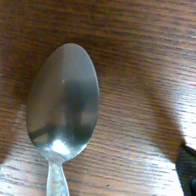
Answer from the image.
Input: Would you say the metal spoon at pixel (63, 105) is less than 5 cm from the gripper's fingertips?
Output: yes
